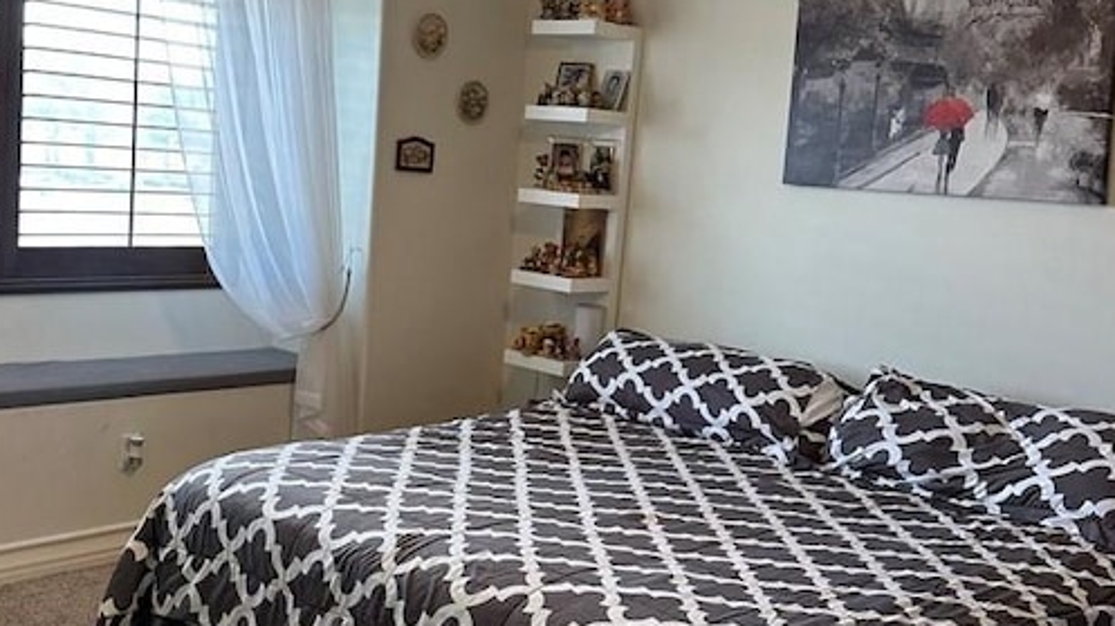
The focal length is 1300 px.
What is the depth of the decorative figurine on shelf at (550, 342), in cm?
483.6
